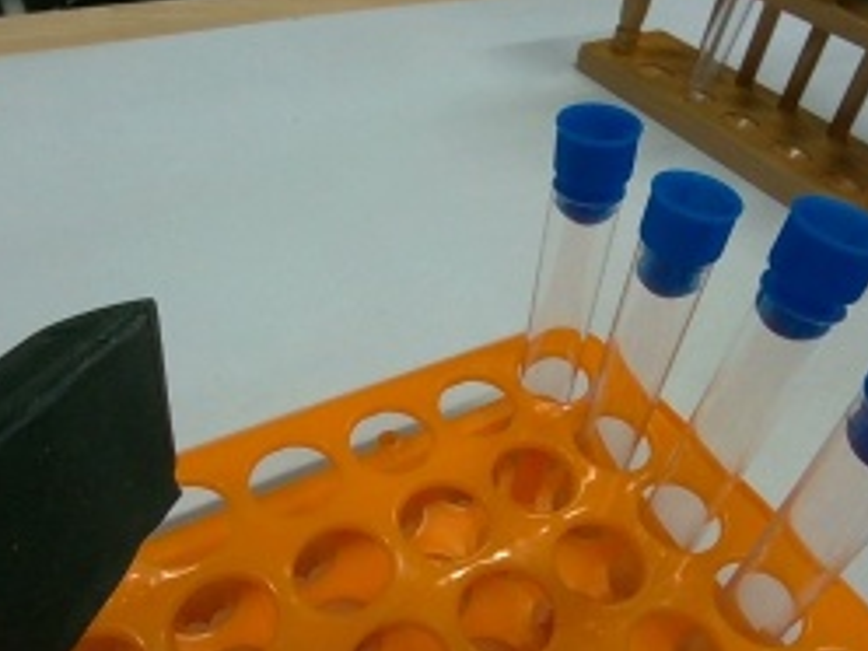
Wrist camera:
**Question:** What is the maximum extent of the blue cap at [831, 246]? A rough figure will do. Reply in plain English.
**Answer:** I'd say 2 cm.

**Question:** What's the range from the camera to the blue cap at [831, 246]? A rough figure will do. Reply in plain English.
**Answer:** 11 cm or so.

**Question:** Does the width of the blue-capped test tube at [694, 208] exceed 3.3 cm?
**Answer:** No.

**Question:** What is the Euclidean distance between the wooden tube rack at [792, 152] and the blue cap at [831, 246]? A rough figure will do. Reply in plain English.
**Answer:** My estimate is 28 cm.

